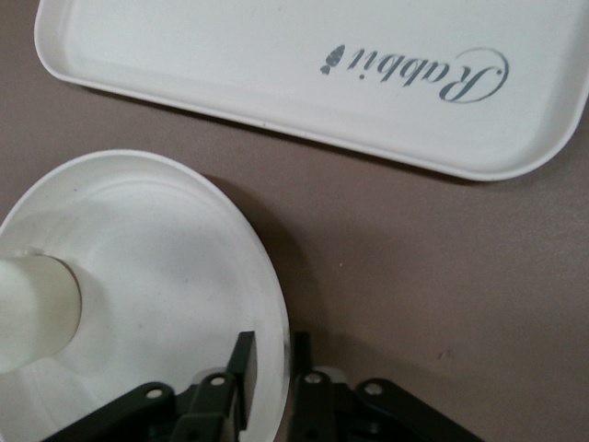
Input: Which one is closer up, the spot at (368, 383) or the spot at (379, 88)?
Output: the spot at (368, 383)
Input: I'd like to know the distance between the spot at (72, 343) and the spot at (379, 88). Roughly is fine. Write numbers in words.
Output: twenty-three centimetres
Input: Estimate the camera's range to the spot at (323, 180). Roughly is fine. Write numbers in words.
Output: nineteen centimetres
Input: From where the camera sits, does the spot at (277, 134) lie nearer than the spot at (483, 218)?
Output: no
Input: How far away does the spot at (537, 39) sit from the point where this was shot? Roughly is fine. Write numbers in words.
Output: sixteen centimetres
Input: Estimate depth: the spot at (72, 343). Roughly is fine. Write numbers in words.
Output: twenty-two centimetres
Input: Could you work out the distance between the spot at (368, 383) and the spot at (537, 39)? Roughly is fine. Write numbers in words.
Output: sixteen centimetres
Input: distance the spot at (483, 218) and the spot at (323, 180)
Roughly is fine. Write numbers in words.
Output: eight centimetres
